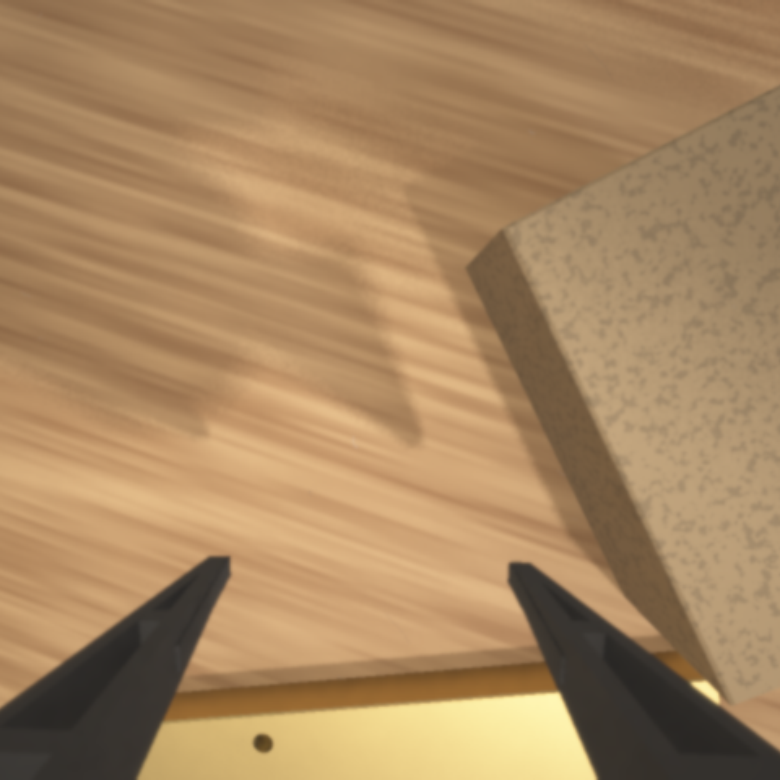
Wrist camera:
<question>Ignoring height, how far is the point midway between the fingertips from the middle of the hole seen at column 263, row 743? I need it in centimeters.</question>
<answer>8 cm</answer>
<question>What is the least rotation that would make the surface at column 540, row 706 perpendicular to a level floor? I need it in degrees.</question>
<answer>90°</answer>
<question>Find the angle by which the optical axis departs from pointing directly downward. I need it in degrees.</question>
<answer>5°</answer>
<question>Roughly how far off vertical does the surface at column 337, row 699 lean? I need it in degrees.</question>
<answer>1°</answer>
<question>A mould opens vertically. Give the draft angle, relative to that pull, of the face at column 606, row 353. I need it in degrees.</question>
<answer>90°</answer>
